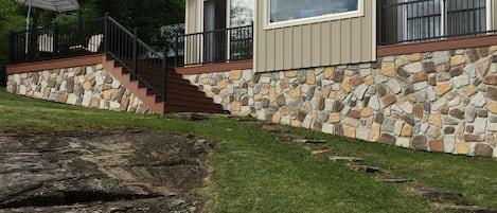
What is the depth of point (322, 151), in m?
9.258
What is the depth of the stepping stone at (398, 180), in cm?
759.8
